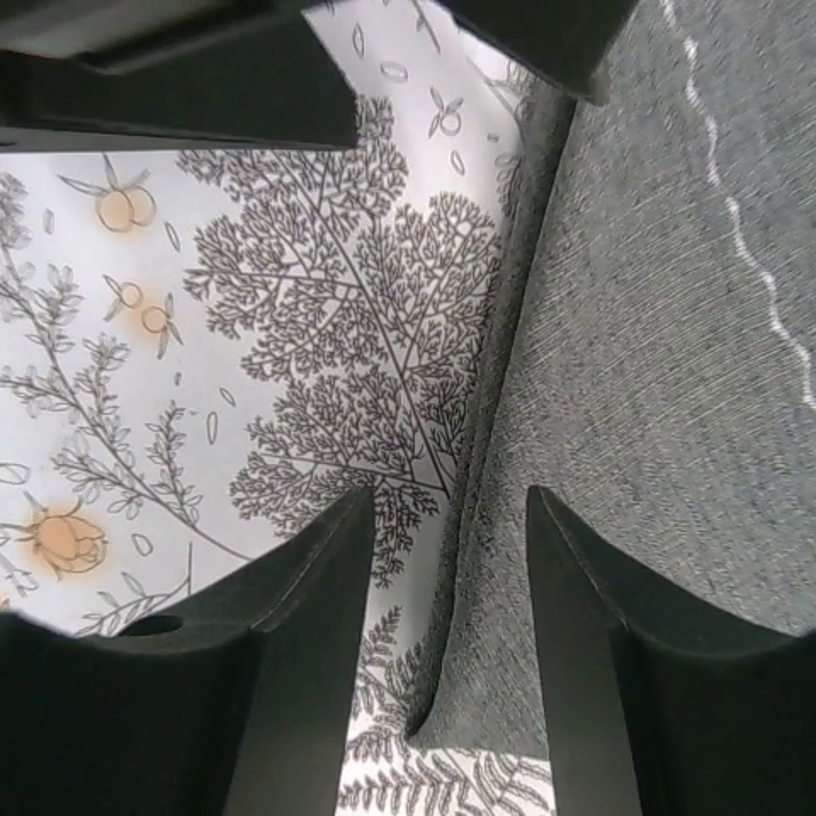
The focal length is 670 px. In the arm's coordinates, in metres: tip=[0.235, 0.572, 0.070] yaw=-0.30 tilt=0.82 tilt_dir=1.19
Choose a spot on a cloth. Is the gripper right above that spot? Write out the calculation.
Cloth: at (750, 383)
Spot straight below the gripper: (438, 473)
Gap right in the picture ≈ 0.090 m
Gap up in the picture ≈ 0.026 m
Picture right, in the arm's axes = (cos(yaw), sin(yaw)) = (cos(-0.30), sin(-0.30)) = (0.955, -0.296)
Picture up, in the arm's axes = (-sin(yaw), cos(yaw)) = (0.296, 0.955)
Move = gap right × picture right + gap up × picture up = 0.090 × (0.955, -0.296) + 0.026 × (0.296, 0.955) = (0.094, -0.002) m
New position = tip + move = (0.235, 0.572) + (0.094, -0.002) = (0.329, 0.570) m
Length of the move = √(0.094² + (-0.002)²) = 0.094 m
Lined up (within 0.02 m)? 0.094 ≥ 0.02, so no
